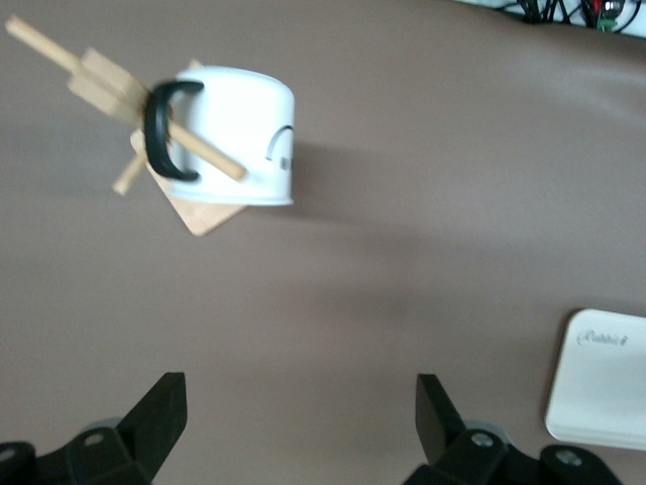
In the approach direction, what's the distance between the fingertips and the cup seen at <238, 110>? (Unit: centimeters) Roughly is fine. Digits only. 8
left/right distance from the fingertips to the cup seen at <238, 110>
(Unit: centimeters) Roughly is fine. 4 to the left
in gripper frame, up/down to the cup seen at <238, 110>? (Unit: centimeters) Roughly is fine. 14 up
